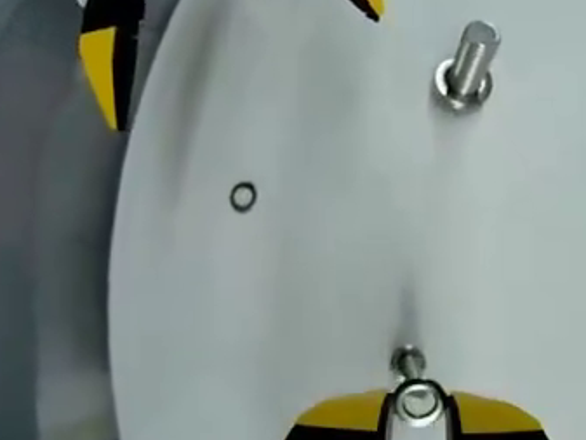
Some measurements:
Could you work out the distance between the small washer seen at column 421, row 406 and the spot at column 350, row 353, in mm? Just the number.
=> 87
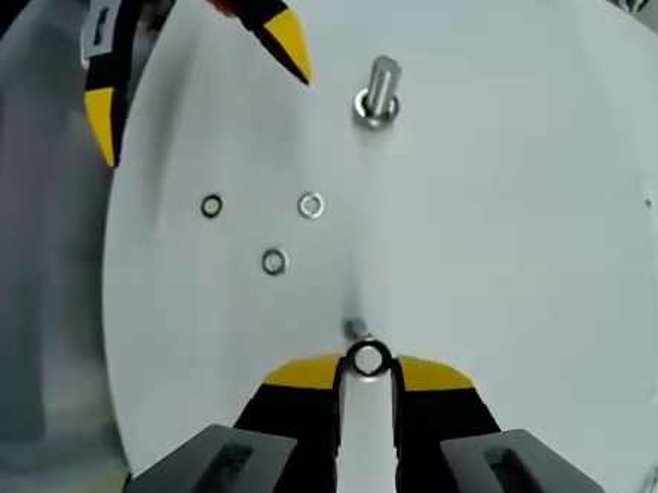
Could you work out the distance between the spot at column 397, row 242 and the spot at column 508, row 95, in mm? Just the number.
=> 199
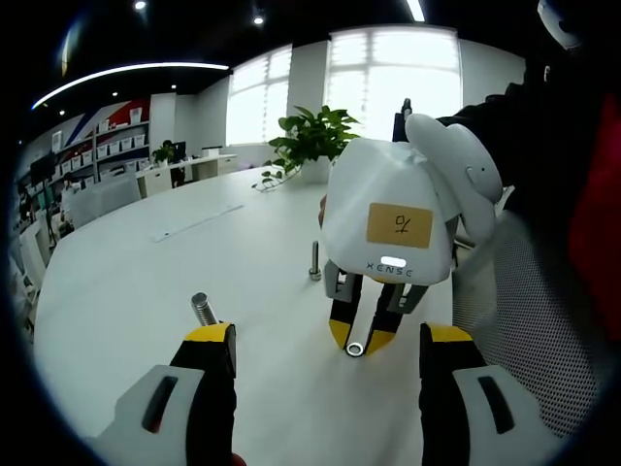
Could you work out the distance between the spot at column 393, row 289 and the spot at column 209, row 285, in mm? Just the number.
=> 260
